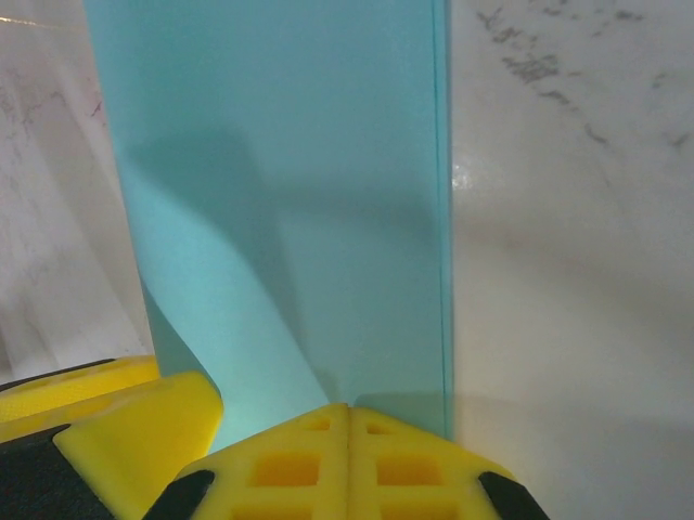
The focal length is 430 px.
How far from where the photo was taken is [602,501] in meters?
0.060

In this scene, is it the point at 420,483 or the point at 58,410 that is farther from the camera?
the point at 58,410

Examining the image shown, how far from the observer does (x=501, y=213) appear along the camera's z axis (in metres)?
0.061

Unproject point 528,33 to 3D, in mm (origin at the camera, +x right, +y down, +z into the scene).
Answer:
(23, -29, 53)

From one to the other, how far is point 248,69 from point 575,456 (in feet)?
0.302

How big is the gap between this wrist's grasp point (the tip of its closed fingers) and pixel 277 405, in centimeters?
2.6

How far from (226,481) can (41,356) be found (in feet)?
1.230

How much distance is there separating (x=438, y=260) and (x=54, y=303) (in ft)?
0.936

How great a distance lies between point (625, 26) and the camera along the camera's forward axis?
0.047 meters

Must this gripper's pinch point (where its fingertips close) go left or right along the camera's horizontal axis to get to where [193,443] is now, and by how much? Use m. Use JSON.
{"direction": "left", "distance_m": 0.039}

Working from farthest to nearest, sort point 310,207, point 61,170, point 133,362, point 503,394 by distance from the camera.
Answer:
point 61,170 → point 133,362 → point 310,207 → point 503,394

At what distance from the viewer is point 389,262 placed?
0.077m

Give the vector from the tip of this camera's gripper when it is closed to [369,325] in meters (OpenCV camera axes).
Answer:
(0.004, -0.024, -0.009)

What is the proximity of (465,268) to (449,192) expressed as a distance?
12 mm

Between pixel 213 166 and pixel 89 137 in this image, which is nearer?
pixel 213 166

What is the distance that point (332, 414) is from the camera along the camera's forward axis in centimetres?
8.5

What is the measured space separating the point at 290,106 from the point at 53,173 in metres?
0.179

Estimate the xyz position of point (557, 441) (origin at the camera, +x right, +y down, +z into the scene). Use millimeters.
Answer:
(31, 26, 63)

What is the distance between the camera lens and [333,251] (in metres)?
0.087

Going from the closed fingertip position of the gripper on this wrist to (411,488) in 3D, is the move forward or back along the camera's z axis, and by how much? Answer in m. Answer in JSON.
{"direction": "back", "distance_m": 0.033}

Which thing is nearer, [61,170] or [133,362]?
[133,362]

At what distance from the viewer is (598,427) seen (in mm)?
58

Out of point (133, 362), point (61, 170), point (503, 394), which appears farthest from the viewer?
point (61, 170)

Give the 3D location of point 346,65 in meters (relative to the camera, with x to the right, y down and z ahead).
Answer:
(0.000, -0.034, 0.073)

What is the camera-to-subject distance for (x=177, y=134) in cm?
11.3

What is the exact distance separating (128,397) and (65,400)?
0.126ft

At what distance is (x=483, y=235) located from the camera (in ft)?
0.208
